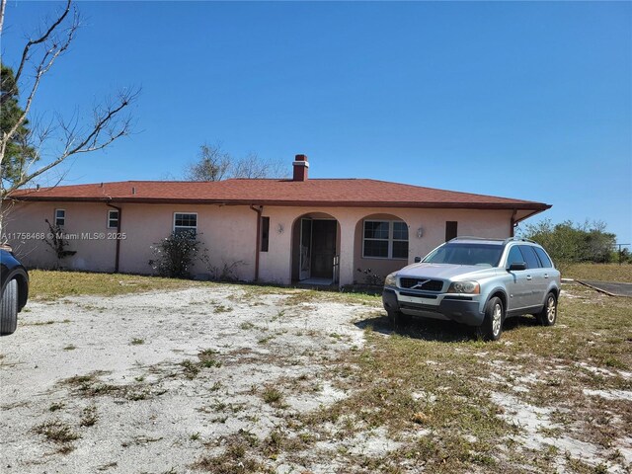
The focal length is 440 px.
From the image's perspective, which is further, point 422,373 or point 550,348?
point 550,348

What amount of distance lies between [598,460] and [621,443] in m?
0.50

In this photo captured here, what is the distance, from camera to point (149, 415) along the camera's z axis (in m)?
3.71

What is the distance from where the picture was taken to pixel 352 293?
12828 millimetres

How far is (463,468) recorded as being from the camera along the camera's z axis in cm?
298

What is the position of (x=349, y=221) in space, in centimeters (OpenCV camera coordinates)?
(110, -51, 1445)

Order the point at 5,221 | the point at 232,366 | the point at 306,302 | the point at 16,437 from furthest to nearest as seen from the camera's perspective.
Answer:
1. the point at 5,221
2. the point at 306,302
3. the point at 232,366
4. the point at 16,437

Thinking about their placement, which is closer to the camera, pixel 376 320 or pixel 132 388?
pixel 132 388

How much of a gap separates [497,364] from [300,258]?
36.1ft

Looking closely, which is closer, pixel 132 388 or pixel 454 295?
pixel 132 388

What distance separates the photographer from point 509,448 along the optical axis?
10.9 feet

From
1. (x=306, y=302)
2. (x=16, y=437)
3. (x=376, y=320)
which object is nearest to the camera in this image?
(x=16, y=437)

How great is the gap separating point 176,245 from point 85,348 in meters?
9.74

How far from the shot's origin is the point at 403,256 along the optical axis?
15609 millimetres

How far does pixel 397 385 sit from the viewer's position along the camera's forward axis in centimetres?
462

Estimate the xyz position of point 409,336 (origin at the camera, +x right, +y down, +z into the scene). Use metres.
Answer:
(1.54, 1.64, 7.18)

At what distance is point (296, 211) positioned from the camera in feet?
48.7

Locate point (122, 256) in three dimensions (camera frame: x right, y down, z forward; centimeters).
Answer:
(-735, 73, 1658)

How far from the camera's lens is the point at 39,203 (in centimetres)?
1745

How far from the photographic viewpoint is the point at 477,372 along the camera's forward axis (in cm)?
524

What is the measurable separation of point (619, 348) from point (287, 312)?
5.83 meters

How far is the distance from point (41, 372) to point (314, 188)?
13029 mm

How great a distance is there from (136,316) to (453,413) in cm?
621
